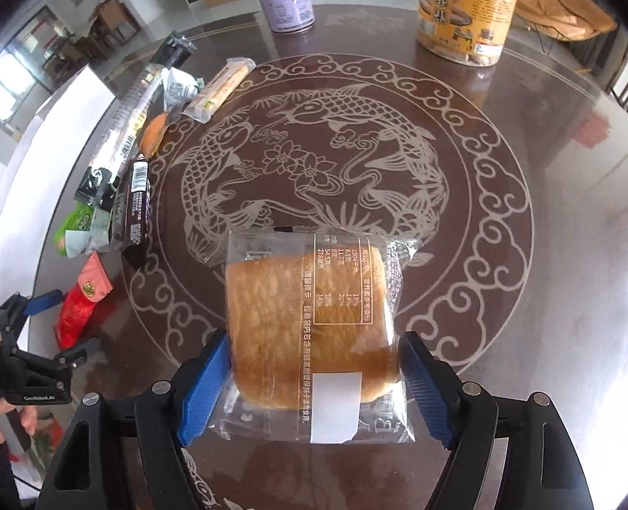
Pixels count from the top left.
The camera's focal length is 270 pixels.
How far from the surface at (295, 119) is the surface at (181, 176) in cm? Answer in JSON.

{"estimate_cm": 11.4}

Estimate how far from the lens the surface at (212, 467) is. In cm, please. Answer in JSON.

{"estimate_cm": 13.7}

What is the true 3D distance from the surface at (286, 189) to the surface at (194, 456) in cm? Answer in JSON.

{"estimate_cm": 21.6}

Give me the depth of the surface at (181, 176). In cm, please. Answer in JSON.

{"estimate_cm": 21.4}

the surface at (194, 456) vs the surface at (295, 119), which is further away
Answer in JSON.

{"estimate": "surface at (295, 119)"}

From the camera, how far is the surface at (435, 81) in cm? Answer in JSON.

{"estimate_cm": 20.0}

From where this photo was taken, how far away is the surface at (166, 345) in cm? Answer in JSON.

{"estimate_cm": 17.0}

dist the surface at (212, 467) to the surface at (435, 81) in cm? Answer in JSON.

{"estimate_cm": 38.3}

